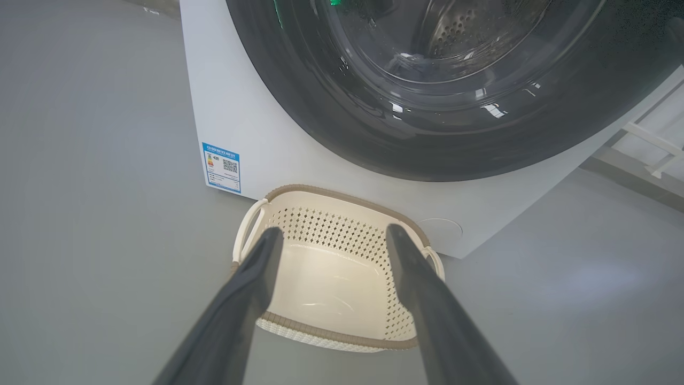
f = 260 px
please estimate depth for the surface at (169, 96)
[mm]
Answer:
It's about 618 millimeters away.
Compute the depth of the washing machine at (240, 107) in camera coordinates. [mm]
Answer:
364 millimeters from the camera.
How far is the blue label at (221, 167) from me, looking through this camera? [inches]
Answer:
18.0 inches, roughly.
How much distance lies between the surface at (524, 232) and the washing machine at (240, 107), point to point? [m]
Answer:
That's roughly 0.769 meters.
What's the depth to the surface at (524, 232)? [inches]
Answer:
Roughly 28.0 inches.
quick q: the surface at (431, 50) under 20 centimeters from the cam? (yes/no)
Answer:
no
